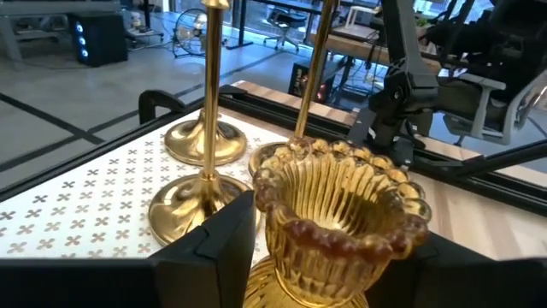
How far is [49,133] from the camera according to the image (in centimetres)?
187.0

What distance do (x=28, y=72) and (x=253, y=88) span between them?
2991mm

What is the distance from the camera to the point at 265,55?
4.221 metres

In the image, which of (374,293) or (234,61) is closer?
(374,293)

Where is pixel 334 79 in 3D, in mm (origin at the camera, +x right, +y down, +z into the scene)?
(570, -740, 2662)

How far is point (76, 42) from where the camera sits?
283.6 centimetres

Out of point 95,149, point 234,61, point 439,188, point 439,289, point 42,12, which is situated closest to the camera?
point 439,289

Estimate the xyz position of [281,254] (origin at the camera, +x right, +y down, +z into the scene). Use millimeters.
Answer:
(2, 25, 71)

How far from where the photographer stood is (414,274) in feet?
0.198

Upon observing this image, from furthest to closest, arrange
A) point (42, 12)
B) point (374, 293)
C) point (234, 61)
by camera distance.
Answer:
point (234, 61) > point (42, 12) > point (374, 293)

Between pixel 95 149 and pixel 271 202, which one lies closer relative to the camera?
pixel 271 202

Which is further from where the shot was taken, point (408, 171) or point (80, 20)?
point (80, 20)

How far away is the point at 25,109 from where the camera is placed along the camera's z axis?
2.061 meters

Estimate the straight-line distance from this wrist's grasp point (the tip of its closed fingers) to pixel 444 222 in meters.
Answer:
0.423

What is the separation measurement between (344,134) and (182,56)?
11.840 ft

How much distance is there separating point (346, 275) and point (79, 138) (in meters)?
2.276

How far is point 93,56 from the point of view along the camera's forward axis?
290.1cm

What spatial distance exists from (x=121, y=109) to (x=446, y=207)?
2.454m

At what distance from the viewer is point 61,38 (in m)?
3.037

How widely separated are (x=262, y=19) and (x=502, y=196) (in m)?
4.177

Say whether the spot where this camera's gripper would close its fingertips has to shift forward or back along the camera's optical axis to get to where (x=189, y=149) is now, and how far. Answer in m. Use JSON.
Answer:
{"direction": "forward", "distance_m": 0.119}

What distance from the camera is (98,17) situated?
2.791m

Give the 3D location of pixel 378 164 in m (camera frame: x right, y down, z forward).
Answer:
(0.031, 0.002, 0.083)

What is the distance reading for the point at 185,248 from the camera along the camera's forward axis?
0.204ft

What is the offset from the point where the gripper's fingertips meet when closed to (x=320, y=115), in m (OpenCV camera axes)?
(0.102, -0.122, 0.573)

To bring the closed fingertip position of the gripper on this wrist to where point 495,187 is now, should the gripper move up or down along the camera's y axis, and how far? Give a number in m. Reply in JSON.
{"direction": "down", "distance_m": 0.038}

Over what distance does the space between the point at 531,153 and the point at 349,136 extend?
293 mm
